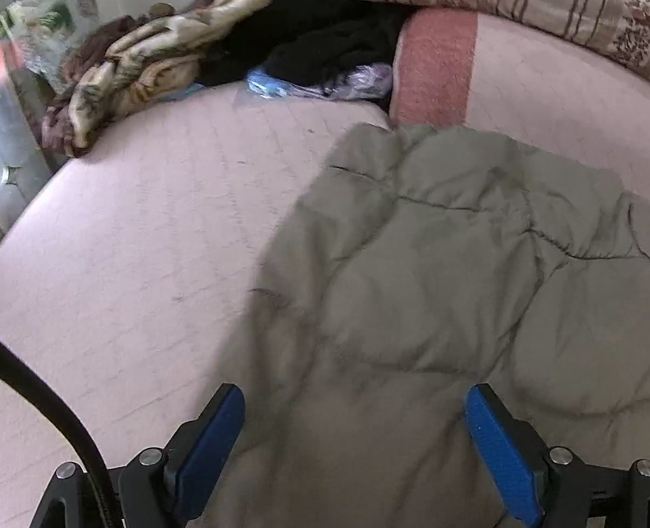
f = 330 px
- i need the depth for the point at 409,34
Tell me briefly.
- 15.8 inches from the camera.
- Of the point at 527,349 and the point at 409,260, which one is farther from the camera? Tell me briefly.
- The point at 409,260.
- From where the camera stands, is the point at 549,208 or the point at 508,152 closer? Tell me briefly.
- The point at 549,208, by the look of it.
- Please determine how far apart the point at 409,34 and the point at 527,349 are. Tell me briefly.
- Roughly 18.9 inches in a straight line.
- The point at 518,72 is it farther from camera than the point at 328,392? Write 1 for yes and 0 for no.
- 1
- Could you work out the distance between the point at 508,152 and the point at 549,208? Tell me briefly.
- Around 2.0 inches.
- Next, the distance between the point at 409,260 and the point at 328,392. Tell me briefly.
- 2.8 inches
